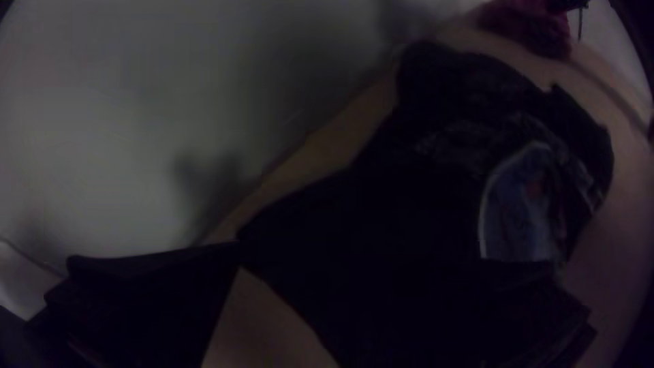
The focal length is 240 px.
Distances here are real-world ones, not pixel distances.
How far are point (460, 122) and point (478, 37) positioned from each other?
0.355 metres

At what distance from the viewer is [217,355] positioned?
266 millimetres

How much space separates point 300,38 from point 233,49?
139mm

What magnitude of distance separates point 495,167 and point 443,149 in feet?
0.250

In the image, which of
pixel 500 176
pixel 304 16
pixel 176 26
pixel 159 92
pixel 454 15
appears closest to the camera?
pixel 500 176

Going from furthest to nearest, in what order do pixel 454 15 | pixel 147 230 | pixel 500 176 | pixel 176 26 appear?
pixel 454 15 > pixel 147 230 > pixel 176 26 > pixel 500 176

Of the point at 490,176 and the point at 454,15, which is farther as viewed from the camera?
the point at 454,15

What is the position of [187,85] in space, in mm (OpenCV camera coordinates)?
(-217, -182, 346)

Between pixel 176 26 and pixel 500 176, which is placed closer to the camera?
pixel 500 176

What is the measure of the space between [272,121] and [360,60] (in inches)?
10.56

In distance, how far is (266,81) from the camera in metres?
0.426

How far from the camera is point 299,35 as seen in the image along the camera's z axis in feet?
1.317

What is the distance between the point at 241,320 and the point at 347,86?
53.1 centimetres

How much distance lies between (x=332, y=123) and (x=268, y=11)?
0.253 metres

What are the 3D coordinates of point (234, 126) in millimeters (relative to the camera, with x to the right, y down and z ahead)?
(-152, -124, 443)

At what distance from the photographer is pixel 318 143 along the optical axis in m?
0.402

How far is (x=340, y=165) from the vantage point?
14.02 inches

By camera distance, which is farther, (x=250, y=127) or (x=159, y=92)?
(x=250, y=127)

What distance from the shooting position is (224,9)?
29.8 centimetres

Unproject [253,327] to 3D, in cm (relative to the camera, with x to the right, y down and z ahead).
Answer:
(-7.8, 19.0, 27.5)

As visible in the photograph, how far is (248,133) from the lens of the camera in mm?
471

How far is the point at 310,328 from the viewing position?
24.5 cm

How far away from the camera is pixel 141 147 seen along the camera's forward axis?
35.3 centimetres
